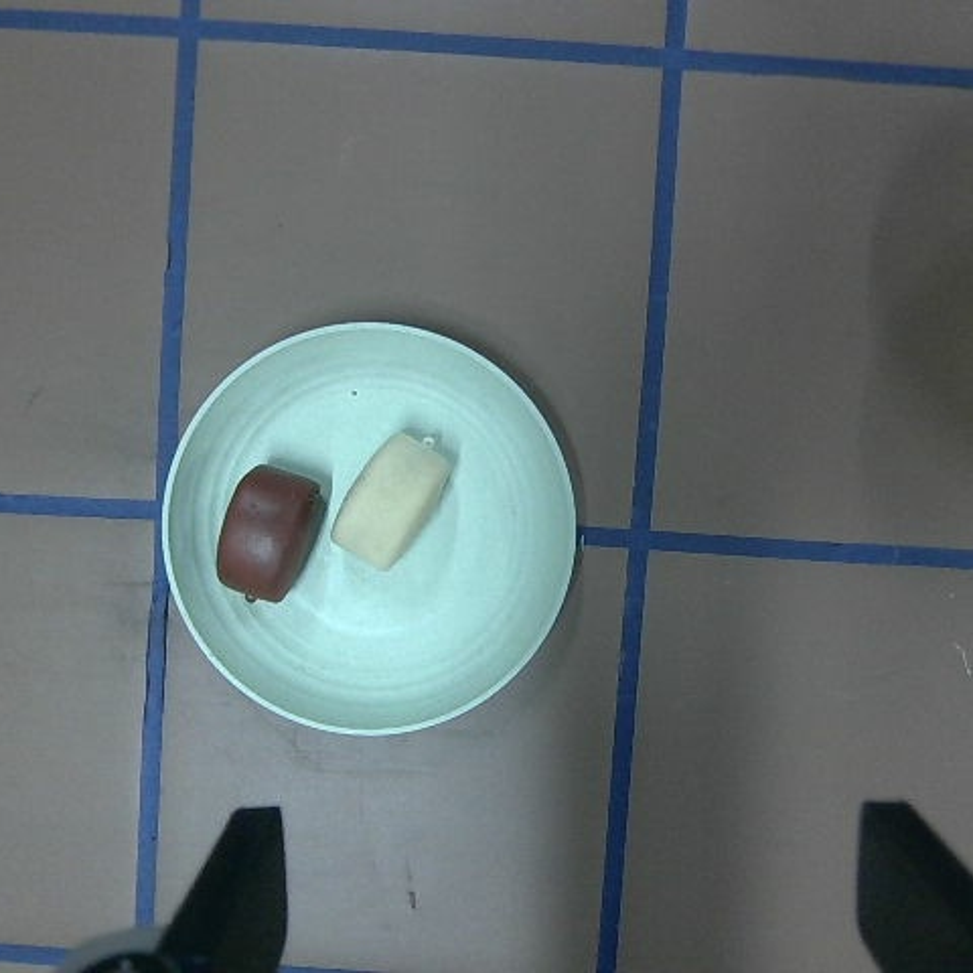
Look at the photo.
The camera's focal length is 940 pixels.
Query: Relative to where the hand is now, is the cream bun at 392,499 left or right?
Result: The cream bun at 392,499 lies to the gripper's left.
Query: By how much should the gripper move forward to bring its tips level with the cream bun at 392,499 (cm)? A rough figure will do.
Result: In the pointing direction, the distance still to close between the jaws and the cream bun at 392,499 is 29 cm.
